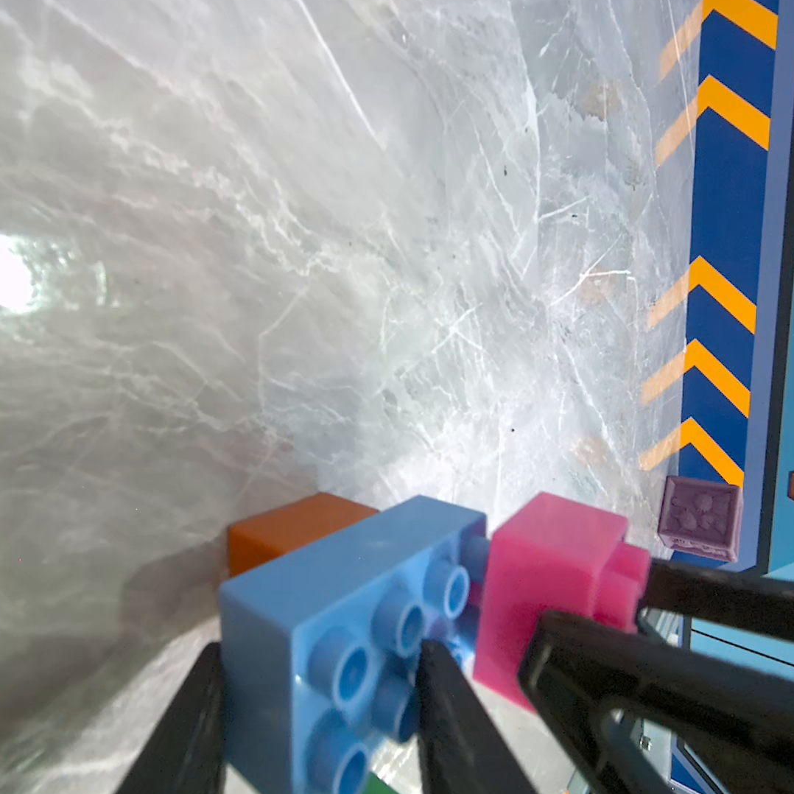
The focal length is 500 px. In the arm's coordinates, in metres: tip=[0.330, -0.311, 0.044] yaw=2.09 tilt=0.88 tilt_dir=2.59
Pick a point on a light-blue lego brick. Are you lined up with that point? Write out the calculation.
Light-blue lego brick: pixel (340, 626)
Where the gripper would land if it went straight down: (326, 668)
Error right in the image ≈ -0.009 m (as if seen from straight overhead; perspective puts the point's pixel right of the landing spot)
Error up in the image ≈ 0.015 m
Image right, in the arm's axes = (cos(yaw), sin(yaw)) = (cos(2.09), sin(2.09)) = (-0.496, 0.868)
Image up, in the arm's axes = (-sin(yaw), cos(yaw)) = (-0.868, -0.496)
Move = error right * image right + error up * image up = -0.009 * (-0.496, 0.868) + 0.015 * (-0.868, -0.496) = (-0.009, -0.015) m
New position = tip + move = (0.330, -0.311) + (-0.009, -0.015) = (0.321, -0.326) m
Length of the move = sqrt((-0.009)^2 + (-0.015)^2) = 0.017 m
Lined up (within 0.02 m)? 0.017 < 0.02, so yes
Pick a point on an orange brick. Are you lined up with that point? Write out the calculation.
Orange brick: pixel (286, 527)
Where the gripper would land if it went straight down: (326, 668)
Error right in the image ≈ 0.007 m (as if seen from straight overhead; perspective puts the point's pixel left of the landing spot)
Error up in the image ≈ 0.019 m
Image right, in the arm's axes = (cos(yaw), sin(yaw)) = (cos(2.09), sin(2.09)) = (-0.496, 0.868)
Image up, in the arm's axes = (-sin(yaw), cos(yaw)) = (-0.868, -0.496)
Move = error right * image right + error up * image up = 0.007 * (-0.496, 0.868) + 0.019 * (-0.868, -0.496) = (-0.020, -0.003) m
New position = tip + move = (0.330, -0.311) + (-0.020, -0.003) = (0.310, -0.314) m
Length of the move = sqrt((-0.020)^2 + (-0.003)^2) = 0.02022 m
Lined up (within 0.02 m)? 0.02022 >= 0.02, so no
